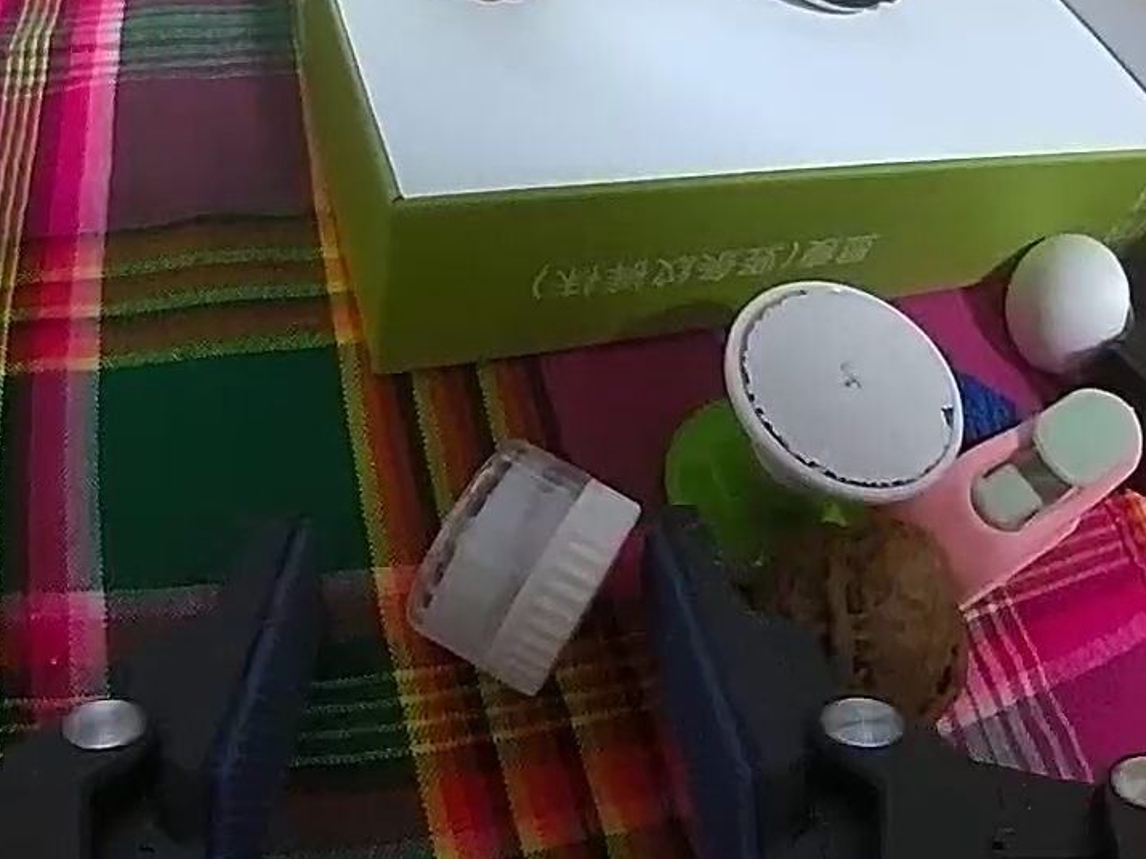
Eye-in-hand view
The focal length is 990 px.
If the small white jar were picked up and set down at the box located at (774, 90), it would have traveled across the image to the right.
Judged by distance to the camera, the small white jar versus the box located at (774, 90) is closer.
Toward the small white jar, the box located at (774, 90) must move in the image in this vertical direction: down.
